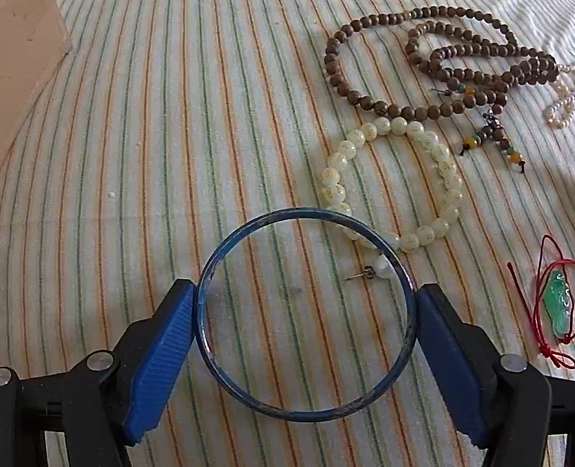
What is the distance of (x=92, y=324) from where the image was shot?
0.119 m

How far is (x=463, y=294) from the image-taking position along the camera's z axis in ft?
0.423

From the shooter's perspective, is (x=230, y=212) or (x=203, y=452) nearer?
(x=203, y=452)

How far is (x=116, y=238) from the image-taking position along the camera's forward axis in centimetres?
13.1

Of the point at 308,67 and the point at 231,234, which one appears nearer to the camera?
the point at 231,234

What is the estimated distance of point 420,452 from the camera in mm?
107

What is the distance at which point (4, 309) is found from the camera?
4.61 inches

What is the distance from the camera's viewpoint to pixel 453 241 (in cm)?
13.7

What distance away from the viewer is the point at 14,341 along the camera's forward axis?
0.113m

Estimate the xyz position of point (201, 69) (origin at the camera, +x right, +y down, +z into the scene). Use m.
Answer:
(-0.042, -0.078, 0.164)

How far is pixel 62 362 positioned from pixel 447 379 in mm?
126

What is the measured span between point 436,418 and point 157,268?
0.112 m

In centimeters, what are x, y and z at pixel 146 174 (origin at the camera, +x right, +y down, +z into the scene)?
(-5.7, -2.3, 14.2)

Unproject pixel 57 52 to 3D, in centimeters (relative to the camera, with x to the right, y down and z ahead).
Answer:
(-13.1, -9.6, 16.0)

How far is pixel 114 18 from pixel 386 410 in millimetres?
245

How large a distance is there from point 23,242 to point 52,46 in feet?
0.355

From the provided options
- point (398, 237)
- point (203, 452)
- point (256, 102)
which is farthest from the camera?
point (256, 102)

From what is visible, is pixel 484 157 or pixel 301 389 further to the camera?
pixel 484 157

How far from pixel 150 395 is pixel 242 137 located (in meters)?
0.108

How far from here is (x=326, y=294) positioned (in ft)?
0.421

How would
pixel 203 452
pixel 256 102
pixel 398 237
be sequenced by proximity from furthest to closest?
1. pixel 256 102
2. pixel 398 237
3. pixel 203 452

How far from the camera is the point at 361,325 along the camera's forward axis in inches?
4.91

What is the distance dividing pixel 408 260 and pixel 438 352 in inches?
1.94
